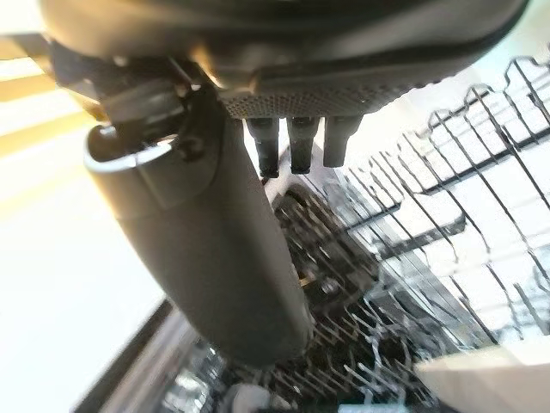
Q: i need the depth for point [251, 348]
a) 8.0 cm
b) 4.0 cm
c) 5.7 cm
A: a)
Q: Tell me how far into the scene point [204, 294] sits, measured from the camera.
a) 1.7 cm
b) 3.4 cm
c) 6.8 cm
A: c)
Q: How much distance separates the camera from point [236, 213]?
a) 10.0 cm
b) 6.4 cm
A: b)
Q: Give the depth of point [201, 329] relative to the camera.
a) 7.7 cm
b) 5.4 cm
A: a)
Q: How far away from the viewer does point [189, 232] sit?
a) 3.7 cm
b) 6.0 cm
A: b)
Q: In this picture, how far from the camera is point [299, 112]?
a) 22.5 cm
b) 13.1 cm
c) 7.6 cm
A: c)
